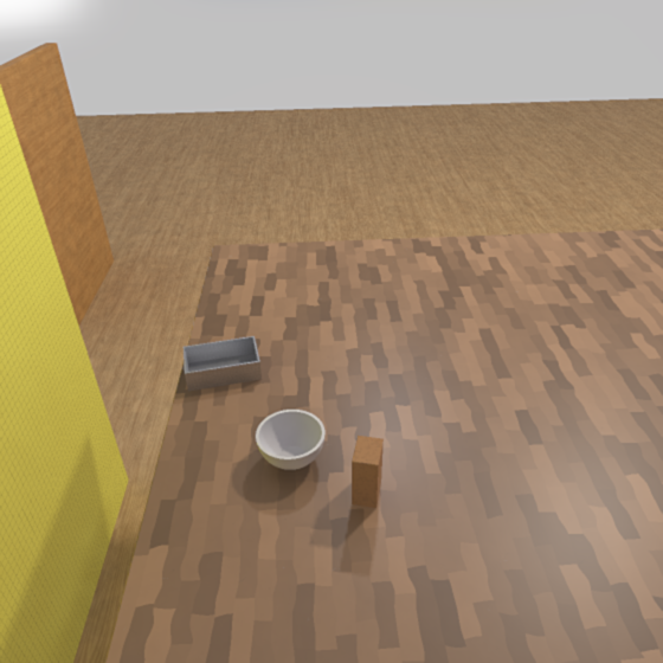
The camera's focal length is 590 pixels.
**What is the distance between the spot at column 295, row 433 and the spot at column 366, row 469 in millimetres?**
~146 millimetres

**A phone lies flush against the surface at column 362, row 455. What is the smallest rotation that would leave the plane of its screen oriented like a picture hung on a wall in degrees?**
~90°

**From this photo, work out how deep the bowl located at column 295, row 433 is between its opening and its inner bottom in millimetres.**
~41 millimetres

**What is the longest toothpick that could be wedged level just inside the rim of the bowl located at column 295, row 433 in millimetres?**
~78 millimetres

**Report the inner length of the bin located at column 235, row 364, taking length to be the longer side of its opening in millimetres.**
~104 millimetres

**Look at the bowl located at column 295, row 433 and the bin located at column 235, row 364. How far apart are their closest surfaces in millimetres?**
~122 millimetres

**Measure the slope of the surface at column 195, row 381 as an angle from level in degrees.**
~90°

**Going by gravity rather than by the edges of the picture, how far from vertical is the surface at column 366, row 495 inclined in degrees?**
~0°

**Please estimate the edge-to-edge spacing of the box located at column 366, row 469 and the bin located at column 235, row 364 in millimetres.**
~233 millimetres

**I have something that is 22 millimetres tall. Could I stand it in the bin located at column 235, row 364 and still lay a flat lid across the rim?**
yes

